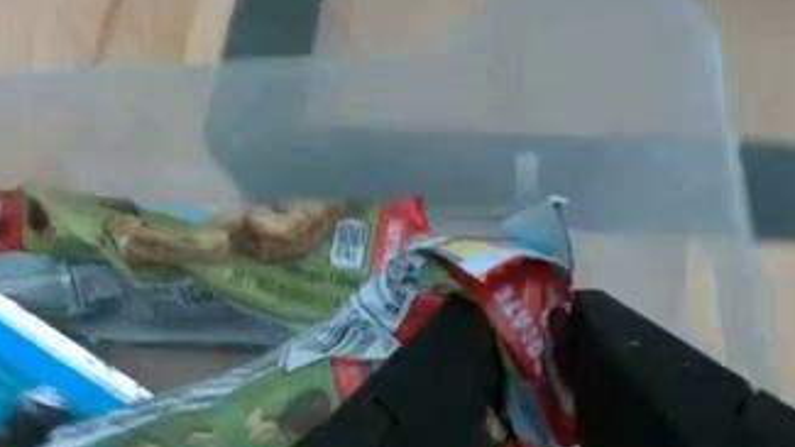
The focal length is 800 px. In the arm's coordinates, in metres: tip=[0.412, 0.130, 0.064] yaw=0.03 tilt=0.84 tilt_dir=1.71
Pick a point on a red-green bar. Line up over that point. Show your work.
Red-green bar: pixel (512, 308)
Going straight down, the gripper lands at: (528, 320)
Gap right in the picture ≈ -0.001 m
Gap up in the picture ≈ -0.001 m
Picture right, in the arm's axes = (cos(yaw), sin(yaw)) = (cos(0.03), sin(0.03)) = (1.000, 0.030)
Picture up, in the arm's axes = (-sin(yaw), cos(yaw)) = (-0.030, 1.000)
Move = gap right × picture right + gap up × picture up = -0.001 × (1.000, 0.030) + (-0.001) × (-0.030, 1.000) = (-0.001, -0.001) m
Target = tip + move = (0.412, 0.130) + (-0.001, -0.001) = (0.411, 0.129) m
Distance to move = √((-0.001)² + (-0.001)²) = 0.001 m
Lined up before moving (within 0.02 m)? 0.001 < 0.02, so yes
